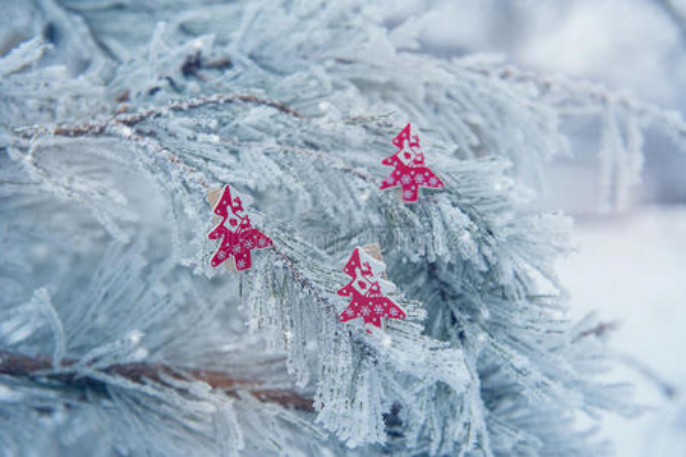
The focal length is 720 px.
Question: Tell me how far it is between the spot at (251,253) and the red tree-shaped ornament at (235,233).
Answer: I'd say 1.5cm.

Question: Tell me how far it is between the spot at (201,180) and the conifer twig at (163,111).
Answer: I'd say 5.3cm.

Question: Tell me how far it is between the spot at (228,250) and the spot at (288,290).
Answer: I'd say 3.4cm.

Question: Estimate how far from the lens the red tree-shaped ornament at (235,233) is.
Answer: Close to 34.3cm.

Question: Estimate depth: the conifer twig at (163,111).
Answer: It's roughly 37.9cm from the lens.

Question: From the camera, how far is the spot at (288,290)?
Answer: 34.4cm.

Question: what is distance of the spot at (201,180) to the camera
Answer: I'd say 35.2cm.

